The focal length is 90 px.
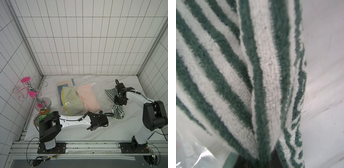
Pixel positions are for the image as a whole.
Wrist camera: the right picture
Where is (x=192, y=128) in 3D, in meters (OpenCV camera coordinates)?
(-0.104, 0.064, 0.143)

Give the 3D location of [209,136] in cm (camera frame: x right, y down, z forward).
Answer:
(-8.0, 7.7, 14.7)

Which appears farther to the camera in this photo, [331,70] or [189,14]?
[331,70]

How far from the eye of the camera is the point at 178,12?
7.0cm

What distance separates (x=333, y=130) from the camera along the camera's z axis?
5.50 inches

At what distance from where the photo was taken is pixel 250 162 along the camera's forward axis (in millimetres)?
63

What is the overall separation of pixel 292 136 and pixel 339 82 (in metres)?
0.087

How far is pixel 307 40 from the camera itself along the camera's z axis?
10.8 cm

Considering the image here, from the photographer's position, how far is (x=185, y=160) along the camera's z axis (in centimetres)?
16.1

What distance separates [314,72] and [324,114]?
2.42 inches

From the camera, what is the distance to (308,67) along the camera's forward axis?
0.381 feet

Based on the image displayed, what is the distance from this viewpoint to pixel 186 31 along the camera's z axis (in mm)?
73

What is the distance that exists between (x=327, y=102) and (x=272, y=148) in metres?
0.104

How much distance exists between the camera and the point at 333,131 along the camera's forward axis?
0.140 metres

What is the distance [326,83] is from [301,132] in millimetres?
73

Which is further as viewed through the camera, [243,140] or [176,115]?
[176,115]

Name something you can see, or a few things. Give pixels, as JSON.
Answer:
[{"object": "green-and-white striped towel", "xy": [229, 72]}]

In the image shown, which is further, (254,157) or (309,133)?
(309,133)
